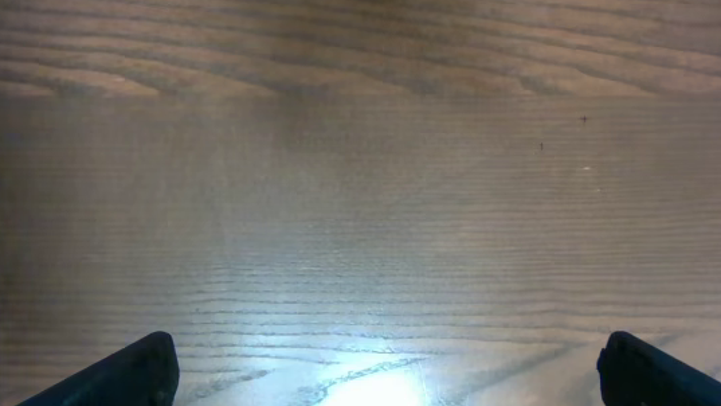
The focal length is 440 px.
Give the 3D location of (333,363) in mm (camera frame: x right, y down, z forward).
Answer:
(-18, 109, 298)

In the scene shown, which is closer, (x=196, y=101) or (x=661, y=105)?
(x=196, y=101)

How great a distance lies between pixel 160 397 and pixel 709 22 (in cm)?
41.2

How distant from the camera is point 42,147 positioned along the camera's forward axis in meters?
0.282

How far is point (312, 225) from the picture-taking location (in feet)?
0.965

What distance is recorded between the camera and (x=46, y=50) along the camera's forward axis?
0.280 meters

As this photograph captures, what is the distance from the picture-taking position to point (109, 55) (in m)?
0.282

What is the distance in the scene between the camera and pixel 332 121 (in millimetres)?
293

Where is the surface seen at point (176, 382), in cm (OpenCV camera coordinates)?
(-4.2, 4.1, 10.1)

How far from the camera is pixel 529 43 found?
300mm

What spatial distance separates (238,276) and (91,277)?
0.091 metres

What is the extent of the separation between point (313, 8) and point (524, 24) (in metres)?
0.146

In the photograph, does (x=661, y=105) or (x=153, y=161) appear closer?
(x=153, y=161)

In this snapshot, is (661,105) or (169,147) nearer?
(169,147)

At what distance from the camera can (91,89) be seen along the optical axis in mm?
282

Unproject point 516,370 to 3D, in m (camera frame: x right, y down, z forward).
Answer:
(0.112, 0.121, 0.307)

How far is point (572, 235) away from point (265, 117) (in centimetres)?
23.1

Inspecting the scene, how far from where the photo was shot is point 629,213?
0.309 metres

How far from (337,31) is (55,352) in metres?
0.275

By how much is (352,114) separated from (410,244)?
0.314 ft

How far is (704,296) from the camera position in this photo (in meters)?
0.315
